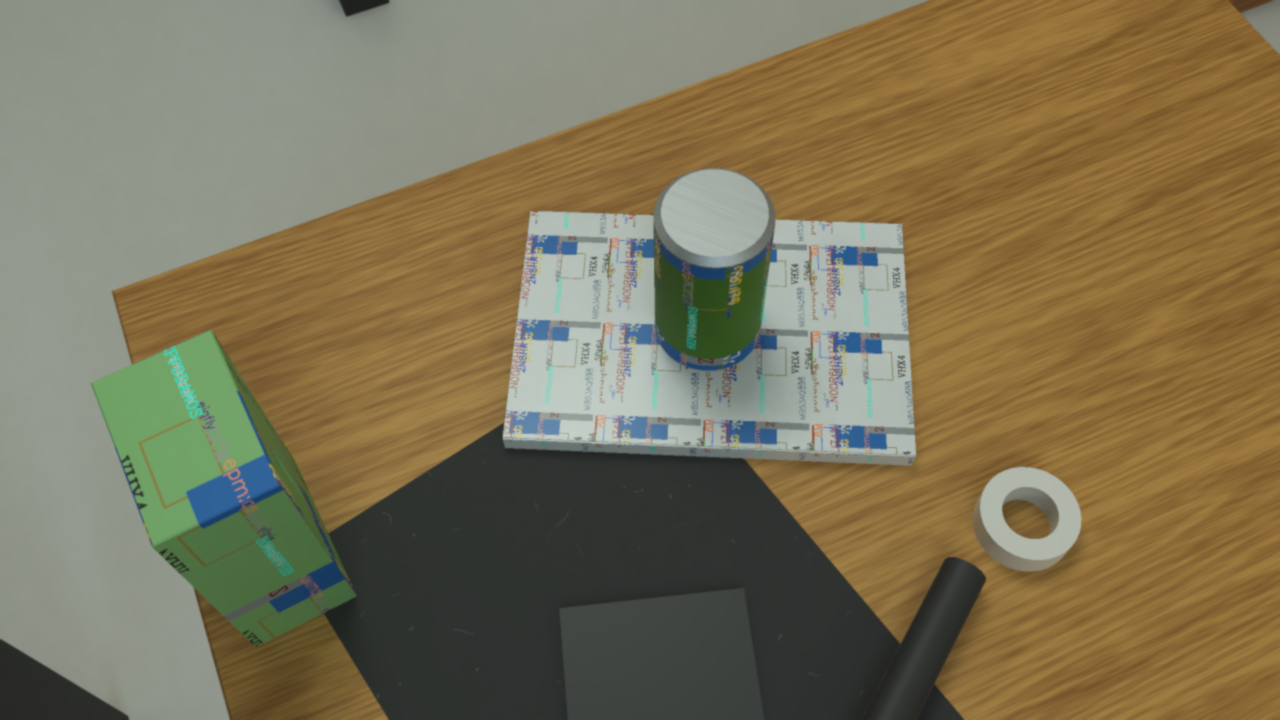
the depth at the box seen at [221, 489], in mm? 550 mm from the camera.
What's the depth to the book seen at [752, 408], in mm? Approximately 730 mm.
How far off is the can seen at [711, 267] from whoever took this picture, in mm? That's 639 mm.
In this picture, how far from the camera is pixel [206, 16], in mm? Depth: 1942 mm.
